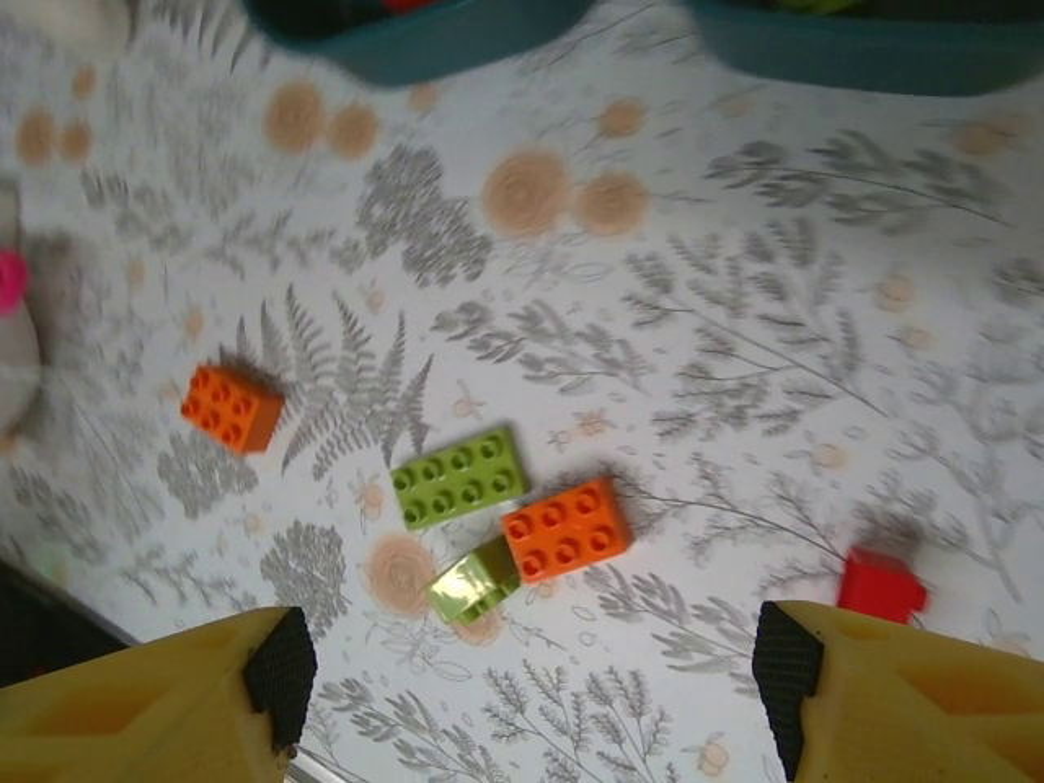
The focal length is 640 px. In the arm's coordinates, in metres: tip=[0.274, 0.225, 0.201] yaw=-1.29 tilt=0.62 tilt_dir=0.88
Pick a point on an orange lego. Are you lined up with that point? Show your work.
Orange lego: at (578, 529)
Where the gripper would land, going straight down: (694, 499)
Error right in the image ~ -0.045 m
Error up in the image ~ -0.011 m
Image right, in the arm's axes = (cos(yaw), sin(yaw)) = (cos(-1.29), sin(-1.29)) = (0.277, -0.961)
Image up, in the arm's axes = (-sin(yaw), cos(yaw)) = (0.961, 0.277)
Move = error right * image right + error up * image up = -0.045 * (0.277, -0.961) + (-0.011) * (0.961, 0.277) = (-0.023, 0.040) m
Target = tip + move = (0.274, 0.225) + (-0.023, 0.040) = (0.251, 0.265) m
Distance to move = sqrt((-0.023)**2 + 0.040**2) = 0.046 m
Lined up (within 0.02 m)? 0.046 >= 0.02, so no
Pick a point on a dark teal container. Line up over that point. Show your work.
Dark teal container: at (451, 36)
Where the gripper would land, going straight down: (694, 499)
Error right in the image ~ -0.085 m
Error up in the image ~ 0.194 m
Image right, in the arm's axes = (cos(yaw), sin(yaw)) = (cos(-1.29), sin(-1.29)) = (0.277, -0.961)
Image up, in the arm's axes = (-sin(yaw), cos(yaw)) = (0.961, 0.277)
Move = error right * image right + error up * image up = -0.085 * (0.277, -0.961) + 0.194 * (0.961, 0.277) = (0.163, 0.135) m
Target = tip + move = (0.274, 0.225) + (0.163, 0.135) = (0.437, 0.360) m
Distance to move = sqrt(0.163**2 + 0.135**2) = 0.212 m
Lined up to begin with (within 0.02 m)? 0.212 >= 0.02, so no
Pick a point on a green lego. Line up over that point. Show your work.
Green lego: at (477, 473)
Where the gripper would land, going straight down: (694, 499)
Error right in the image ~ -0.095 m
Error up in the image ~ 0.011 m
Image right, in the arm's axes = (cos(yaw), sin(yaw)) = (cos(-1.29), sin(-1.29)) = (0.277, -0.961)
Image up, in the arm's axes = (-sin(yaw), cos(yaw)) = (0.961, 0.277)
Move = error right * image right + error up * image up = -0.095 * (0.277, -0.961) + 0.011 * (0.961, 0.277) = (-0.016, 0.094) m
Target = tip + move = (0.274, 0.225) + (-0.016, 0.094) = (0.258, 0.319) m
Distance to move = sqrt((-0.016)**2 + 0.094**2) = 0.095 m
Lined up to begin with (within 0.02 m)? 0.095 >= 0.02, so no
